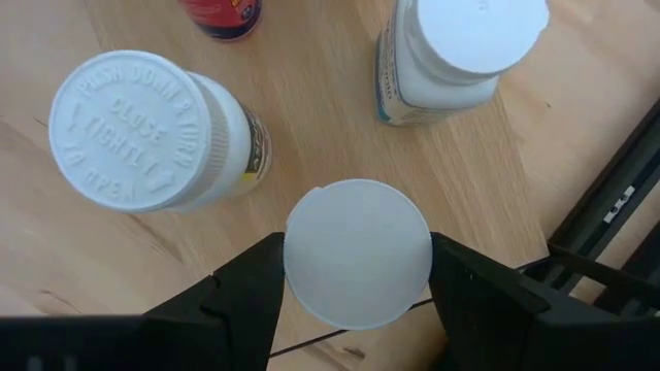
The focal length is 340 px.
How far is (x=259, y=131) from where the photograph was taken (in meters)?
0.15

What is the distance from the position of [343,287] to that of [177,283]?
177 millimetres

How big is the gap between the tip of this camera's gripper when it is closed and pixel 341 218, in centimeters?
1.8

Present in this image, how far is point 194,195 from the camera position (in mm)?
97

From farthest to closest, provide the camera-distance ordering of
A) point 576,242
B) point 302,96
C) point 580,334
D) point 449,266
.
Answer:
point 576,242, point 302,96, point 449,266, point 580,334

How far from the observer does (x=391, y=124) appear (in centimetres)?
17.7

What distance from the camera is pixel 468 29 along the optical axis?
9.8 cm

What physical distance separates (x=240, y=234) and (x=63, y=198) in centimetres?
13.9

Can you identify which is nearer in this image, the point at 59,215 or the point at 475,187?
the point at 475,187

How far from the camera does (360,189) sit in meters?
0.10

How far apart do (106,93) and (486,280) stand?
10.4 centimetres

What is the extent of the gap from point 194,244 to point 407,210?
5.19 inches

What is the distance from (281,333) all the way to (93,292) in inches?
5.56

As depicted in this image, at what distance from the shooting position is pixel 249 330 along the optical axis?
7.0 centimetres

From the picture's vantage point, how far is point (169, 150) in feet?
0.29

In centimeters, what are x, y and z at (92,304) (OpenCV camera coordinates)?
(-16.2, 8.0, 22.8)

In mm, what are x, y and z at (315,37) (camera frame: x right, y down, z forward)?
(-7, -81, 179)

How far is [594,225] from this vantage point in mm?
212

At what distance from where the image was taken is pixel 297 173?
18.2 cm

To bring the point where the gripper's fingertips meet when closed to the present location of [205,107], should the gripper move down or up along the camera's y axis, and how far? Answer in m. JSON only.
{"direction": "up", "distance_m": 0.040}

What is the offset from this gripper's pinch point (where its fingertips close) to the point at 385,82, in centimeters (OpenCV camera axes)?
(1.5, -6.5, 3.8)

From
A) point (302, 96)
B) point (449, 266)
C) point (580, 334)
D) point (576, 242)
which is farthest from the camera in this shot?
point (576, 242)

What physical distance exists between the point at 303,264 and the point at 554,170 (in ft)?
0.70

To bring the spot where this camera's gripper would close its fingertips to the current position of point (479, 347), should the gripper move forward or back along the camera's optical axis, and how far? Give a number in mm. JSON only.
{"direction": "back", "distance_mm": 34}

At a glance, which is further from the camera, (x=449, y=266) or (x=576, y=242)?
(x=576, y=242)

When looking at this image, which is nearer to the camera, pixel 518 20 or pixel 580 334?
pixel 580 334

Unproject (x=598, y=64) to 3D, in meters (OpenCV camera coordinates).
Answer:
(0.186, -0.085, 0.227)
